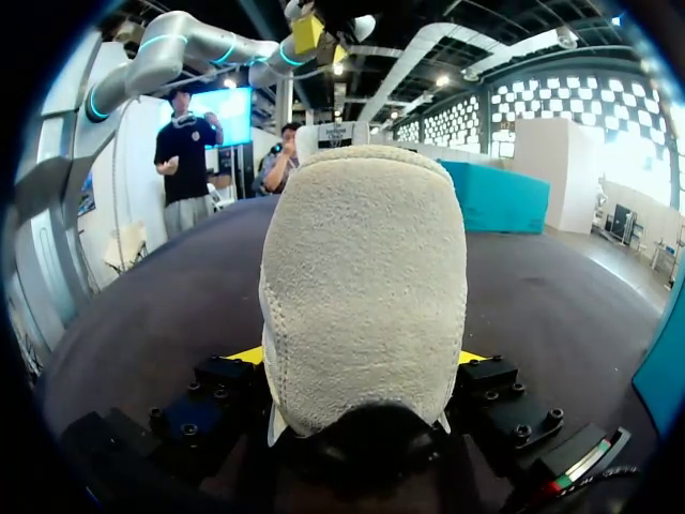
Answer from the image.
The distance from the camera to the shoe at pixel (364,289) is 0.058m.
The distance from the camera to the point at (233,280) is 0.241m.
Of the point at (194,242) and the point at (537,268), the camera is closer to the point at (537,268).
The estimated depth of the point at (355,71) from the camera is 4.330m.
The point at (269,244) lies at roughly 0.064m from the camera.
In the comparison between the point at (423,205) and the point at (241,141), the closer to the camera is the point at (423,205).
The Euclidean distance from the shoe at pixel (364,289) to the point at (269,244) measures 0.032m.
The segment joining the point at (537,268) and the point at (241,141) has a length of 2.380m.
